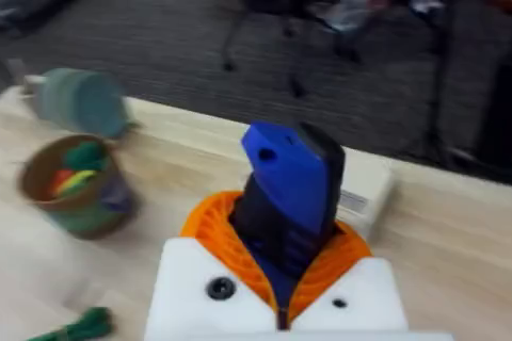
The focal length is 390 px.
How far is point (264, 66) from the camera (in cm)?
253.9
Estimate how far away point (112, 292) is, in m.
0.518
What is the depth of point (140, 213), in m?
0.605
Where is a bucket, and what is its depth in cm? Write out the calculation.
Pixel: (91, 212)
Edge pixels: (44, 148), (121, 225)
Apparent size = sqrt((121 - 44)^2 + (225 - 148)^2) = 109 px
Physical size: about 16.4 cm
Depth = focal length * physical size / apparent size = 390 * 16.4 / 109 = 58.7 cm
